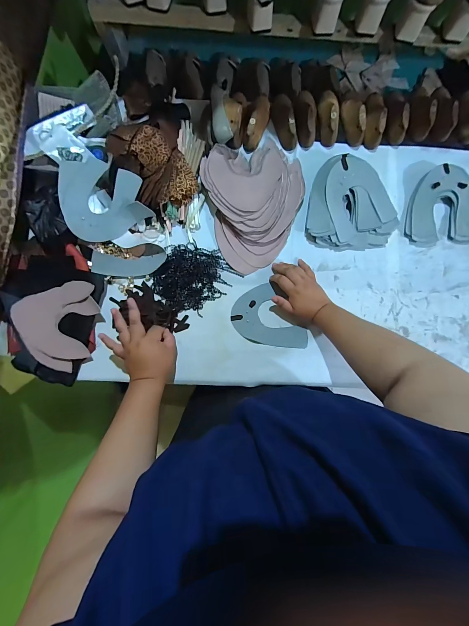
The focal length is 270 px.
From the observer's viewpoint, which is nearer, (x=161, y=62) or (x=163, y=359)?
(x=163, y=359)

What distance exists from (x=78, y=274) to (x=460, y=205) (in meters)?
0.888

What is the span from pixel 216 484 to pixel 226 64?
3.182ft

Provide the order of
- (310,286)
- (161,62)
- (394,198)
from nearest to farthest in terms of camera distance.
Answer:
(310,286), (394,198), (161,62)

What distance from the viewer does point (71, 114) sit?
1.961ft

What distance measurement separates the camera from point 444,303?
620mm

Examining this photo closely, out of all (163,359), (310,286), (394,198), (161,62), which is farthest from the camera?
(161,62)

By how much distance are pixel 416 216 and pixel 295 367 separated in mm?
449

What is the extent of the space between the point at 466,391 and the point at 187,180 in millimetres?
608

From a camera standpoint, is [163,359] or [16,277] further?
[16,277]

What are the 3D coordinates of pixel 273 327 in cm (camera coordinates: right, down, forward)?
(8.8, 3.4, 61.2)

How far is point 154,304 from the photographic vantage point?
23.73 inches

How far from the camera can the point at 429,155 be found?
26.12 inches

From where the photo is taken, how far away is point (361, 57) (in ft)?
2.715

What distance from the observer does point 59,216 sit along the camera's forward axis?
1.812 feet

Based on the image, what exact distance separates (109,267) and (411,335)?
0.698 m

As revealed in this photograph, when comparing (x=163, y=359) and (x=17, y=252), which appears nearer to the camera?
(x=163, y=359)

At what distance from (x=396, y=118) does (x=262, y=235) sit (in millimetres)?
420

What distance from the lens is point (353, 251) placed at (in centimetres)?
63.2

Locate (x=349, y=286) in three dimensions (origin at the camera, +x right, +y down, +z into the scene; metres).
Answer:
(0.265, -0.062, 0.626)

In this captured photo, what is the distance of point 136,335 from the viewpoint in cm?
50.7

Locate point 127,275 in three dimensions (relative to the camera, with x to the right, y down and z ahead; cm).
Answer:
(-24.4, -8.5, 62.2)

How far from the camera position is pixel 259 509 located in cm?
21.9
